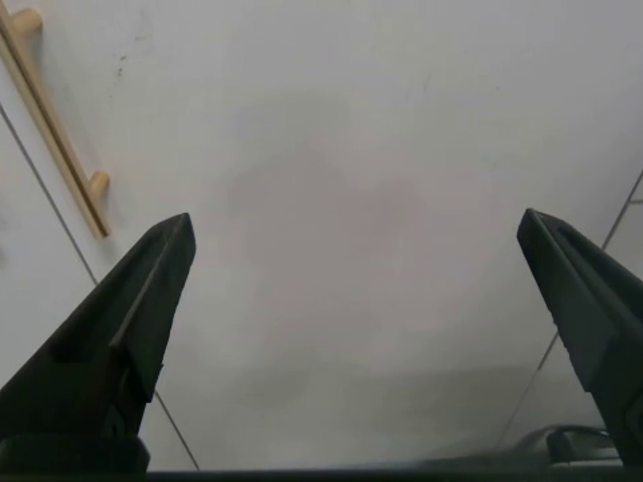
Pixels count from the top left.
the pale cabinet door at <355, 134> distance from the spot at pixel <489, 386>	13.5 in.
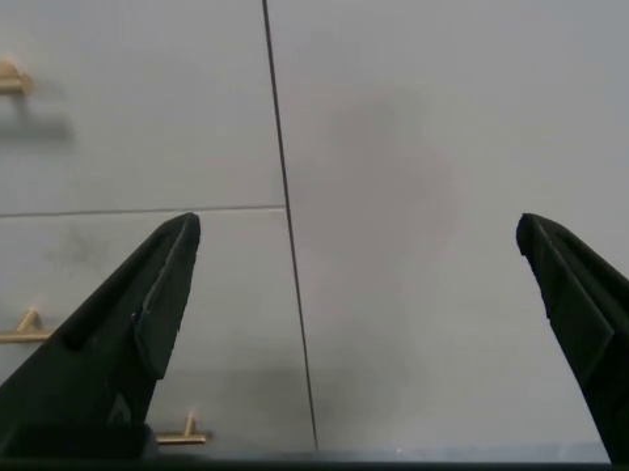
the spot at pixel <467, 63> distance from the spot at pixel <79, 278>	13.8 in.
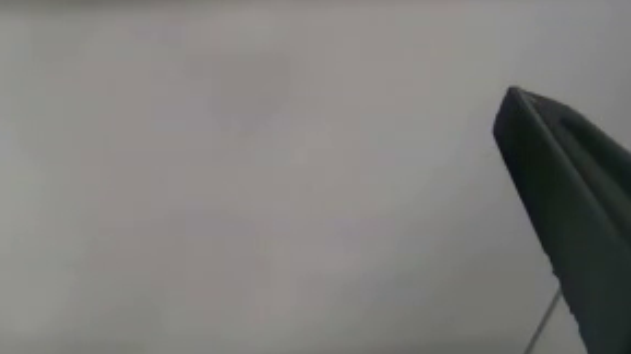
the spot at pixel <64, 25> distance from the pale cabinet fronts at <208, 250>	6.0 in.
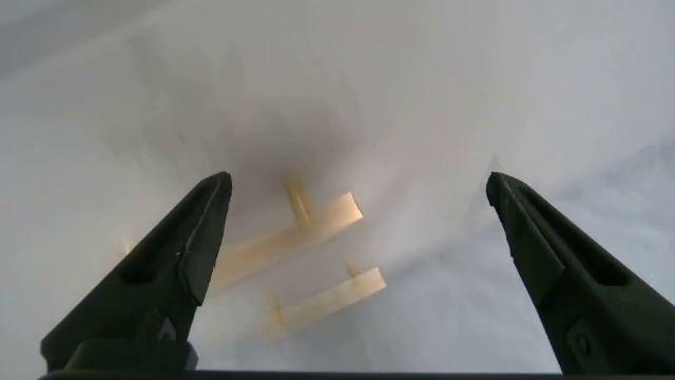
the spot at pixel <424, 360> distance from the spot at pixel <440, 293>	4.3 in.
